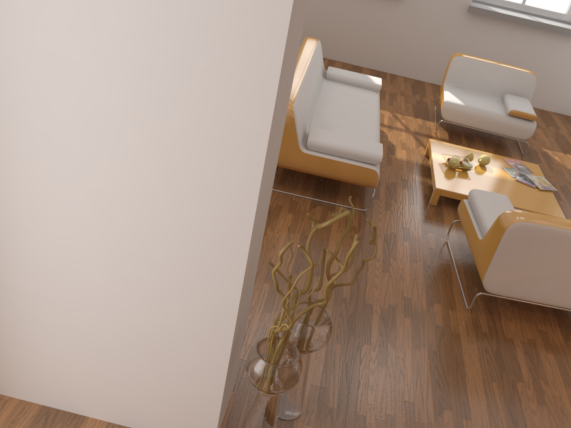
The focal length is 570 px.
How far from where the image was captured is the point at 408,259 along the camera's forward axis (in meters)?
3.65

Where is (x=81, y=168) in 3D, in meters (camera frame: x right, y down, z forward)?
(-0.60, -0.13, 1.71)

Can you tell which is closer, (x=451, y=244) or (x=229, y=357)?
(x=229, y=357)

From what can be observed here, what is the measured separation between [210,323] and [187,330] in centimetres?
9

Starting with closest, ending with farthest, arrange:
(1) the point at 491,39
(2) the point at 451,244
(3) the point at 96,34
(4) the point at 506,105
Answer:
(3) the point at 96,34
(2) the point at 451,244
(4) the point at 506,105
(1) the point at 491,39

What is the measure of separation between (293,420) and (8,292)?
1.23m

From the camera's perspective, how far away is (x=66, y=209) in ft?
5.86

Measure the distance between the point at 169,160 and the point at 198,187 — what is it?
0.37 ft

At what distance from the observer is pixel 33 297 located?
1.99m

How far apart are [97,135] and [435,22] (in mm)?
6151

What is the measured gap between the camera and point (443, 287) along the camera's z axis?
345 cm

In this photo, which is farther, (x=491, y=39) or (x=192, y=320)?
(x=491, y=39)

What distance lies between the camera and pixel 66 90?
1591 millimetres

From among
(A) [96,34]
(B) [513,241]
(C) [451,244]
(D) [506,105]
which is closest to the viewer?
(A) [96,34]

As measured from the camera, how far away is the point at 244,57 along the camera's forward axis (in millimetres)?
1461

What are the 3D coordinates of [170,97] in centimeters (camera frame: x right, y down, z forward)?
(-31, -31, 155)

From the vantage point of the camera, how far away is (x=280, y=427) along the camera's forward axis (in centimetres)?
237

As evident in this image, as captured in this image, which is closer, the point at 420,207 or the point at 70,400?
the point at 70,400

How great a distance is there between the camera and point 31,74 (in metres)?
1.59

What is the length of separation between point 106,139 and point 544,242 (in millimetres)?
2332

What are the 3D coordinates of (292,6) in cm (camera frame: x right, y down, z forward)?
(2, -50, 139)

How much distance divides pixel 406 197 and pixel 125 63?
3183 millimetres

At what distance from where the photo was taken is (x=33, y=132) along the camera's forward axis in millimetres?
1674
